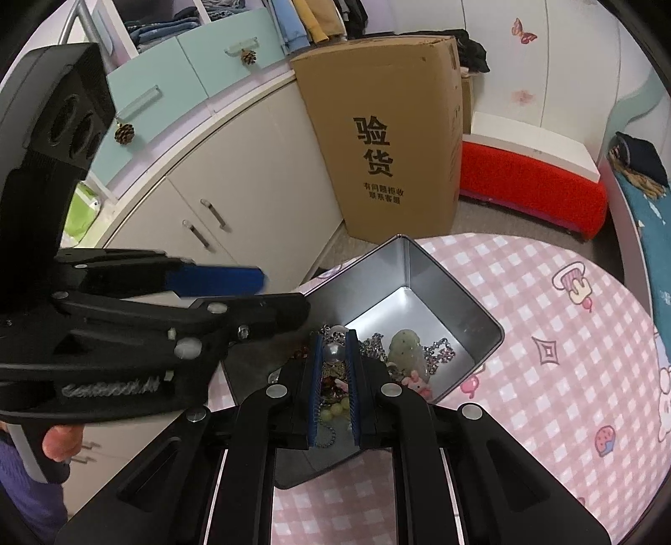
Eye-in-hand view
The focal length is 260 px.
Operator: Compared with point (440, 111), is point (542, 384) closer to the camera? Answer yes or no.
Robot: yes
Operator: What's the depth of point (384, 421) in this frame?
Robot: 67 millimeters
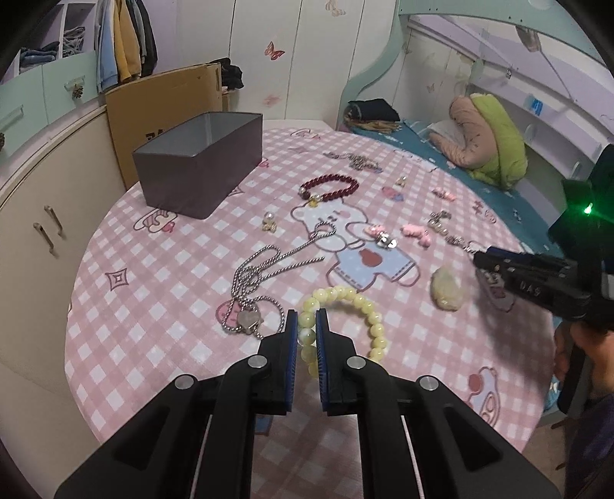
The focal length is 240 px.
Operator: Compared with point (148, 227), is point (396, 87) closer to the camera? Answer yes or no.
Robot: no
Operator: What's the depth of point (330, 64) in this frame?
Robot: 1158 millimeters
